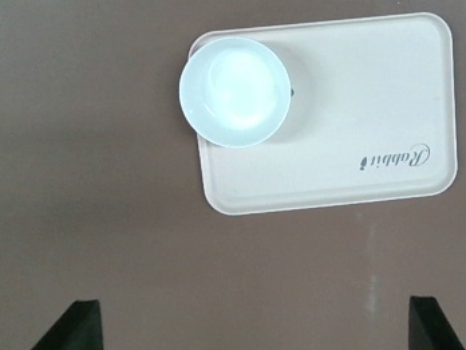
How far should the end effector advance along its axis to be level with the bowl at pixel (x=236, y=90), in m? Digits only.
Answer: 0.431
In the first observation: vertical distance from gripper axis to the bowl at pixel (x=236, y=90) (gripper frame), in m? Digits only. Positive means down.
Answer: -0.049
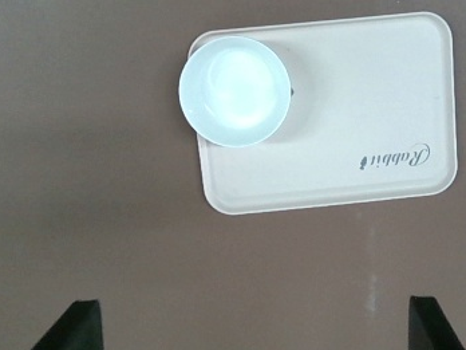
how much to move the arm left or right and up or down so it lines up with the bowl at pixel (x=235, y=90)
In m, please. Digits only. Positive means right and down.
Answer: -0.054, -0.049
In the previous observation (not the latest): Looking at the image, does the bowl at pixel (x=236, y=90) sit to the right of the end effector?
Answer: No.
